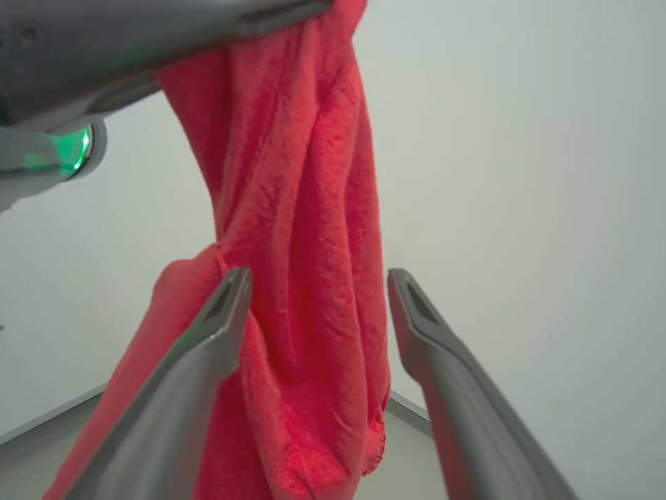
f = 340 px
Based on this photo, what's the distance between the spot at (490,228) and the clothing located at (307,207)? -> about 51.5 cm
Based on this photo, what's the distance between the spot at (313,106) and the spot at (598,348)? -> about 60.3 cm
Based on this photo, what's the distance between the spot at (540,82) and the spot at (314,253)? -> about 51.3 cm
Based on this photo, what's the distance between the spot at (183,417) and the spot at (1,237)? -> about 55.4 cm
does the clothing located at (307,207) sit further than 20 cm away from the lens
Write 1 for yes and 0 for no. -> 0
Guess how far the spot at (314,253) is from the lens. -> about 11.3 cm
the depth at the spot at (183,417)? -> about 6.4 cm
